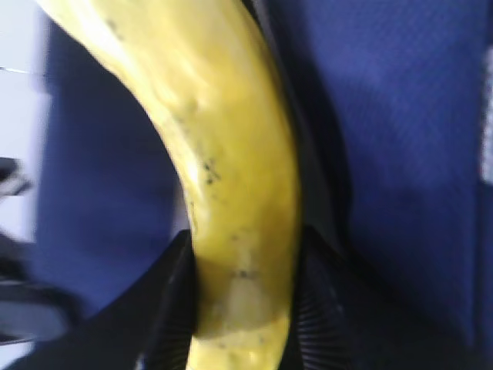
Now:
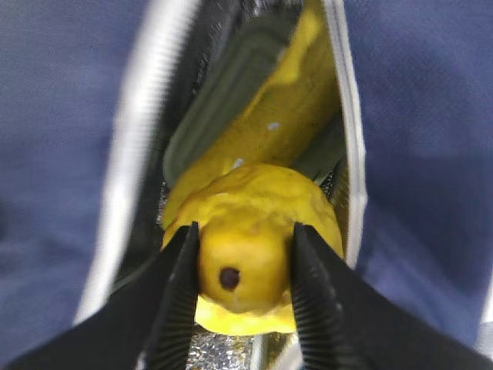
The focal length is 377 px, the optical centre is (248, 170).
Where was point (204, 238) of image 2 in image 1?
moved
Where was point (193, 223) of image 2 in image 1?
moved
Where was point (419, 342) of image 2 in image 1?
on the gripper
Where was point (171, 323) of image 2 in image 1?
on the gripper
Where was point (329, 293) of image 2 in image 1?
on the gripper
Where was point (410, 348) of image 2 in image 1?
on the gripper
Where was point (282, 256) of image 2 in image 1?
moved
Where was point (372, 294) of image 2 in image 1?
on the gripper
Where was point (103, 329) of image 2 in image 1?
on the gripper
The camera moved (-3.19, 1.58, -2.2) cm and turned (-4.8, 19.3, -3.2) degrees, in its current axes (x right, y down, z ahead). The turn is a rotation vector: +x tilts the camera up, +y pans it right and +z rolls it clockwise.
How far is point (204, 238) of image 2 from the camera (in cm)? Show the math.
Match in image 1: it moved, so can't triangulate
Depth ≈ 10.9 cm
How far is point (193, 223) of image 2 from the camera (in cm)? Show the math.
Match in image 1: it moved, so can't triangulate
Depth ≈ 11.6 cm
